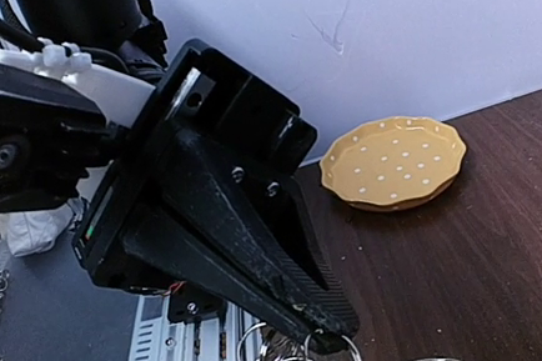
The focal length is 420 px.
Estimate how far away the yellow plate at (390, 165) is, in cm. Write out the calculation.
Physical size ≈ 18.8 cm
Edge pixels: (320, 163), (460, 163)
Size in pixels = 460 − 320 = 140 px
Distance = focal length × physical size / size in pixels = 420 × 18.8 / 140 = 56.4 cm
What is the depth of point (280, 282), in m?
0.117
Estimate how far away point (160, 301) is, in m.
0.464
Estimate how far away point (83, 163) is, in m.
0.110
